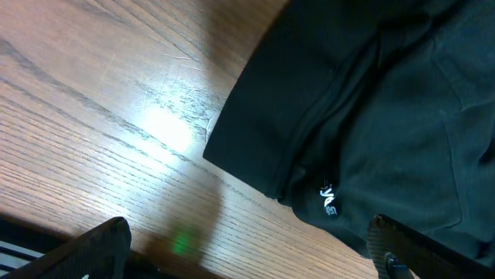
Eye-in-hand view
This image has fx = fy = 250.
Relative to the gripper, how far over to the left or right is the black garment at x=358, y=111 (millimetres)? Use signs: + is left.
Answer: -82
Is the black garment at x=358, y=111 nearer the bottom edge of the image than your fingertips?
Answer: no
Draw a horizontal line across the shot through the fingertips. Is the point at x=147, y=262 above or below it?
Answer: below
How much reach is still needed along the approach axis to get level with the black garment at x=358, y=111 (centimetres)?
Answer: 10.6
